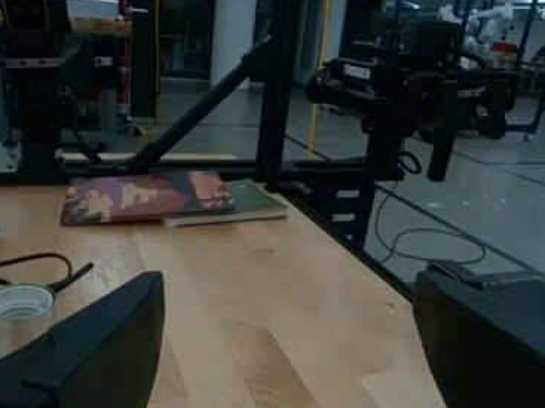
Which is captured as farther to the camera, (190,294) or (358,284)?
(358,284)

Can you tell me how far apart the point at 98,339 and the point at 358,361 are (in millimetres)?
355

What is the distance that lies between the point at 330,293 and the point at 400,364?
11.0cm

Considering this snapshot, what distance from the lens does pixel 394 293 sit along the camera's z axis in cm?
50.6

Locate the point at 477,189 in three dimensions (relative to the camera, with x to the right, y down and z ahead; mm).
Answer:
(1554, -112, 3738)

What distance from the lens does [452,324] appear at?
0.09m

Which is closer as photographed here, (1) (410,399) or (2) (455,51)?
(1) (410,399)

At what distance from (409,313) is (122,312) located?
432 mm

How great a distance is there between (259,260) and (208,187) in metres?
0.17

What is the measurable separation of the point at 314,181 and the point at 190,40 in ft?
14.64

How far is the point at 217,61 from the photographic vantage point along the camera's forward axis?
16.294 ft

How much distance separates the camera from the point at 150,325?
9.1 cm

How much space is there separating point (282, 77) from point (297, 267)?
1.085ft

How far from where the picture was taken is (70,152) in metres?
0.80

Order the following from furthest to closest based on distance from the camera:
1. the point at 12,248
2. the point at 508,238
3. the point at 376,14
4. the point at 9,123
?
the point at 376,14, the point at 508,238, the point at 9,123, the point at 12,248

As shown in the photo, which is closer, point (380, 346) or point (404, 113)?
point (380, 346)

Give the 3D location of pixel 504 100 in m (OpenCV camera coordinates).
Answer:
(0.372, -0.167, 0.794)

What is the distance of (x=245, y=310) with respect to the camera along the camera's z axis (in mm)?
439

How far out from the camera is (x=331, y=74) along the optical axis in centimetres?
89.8

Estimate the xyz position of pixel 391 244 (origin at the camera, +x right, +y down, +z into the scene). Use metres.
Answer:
(0.627, 0.214, 2.591)

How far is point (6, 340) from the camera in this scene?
10.31 inches

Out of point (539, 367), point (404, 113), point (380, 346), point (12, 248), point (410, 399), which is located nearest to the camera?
point (539, 367)

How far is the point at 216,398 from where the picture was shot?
332mm
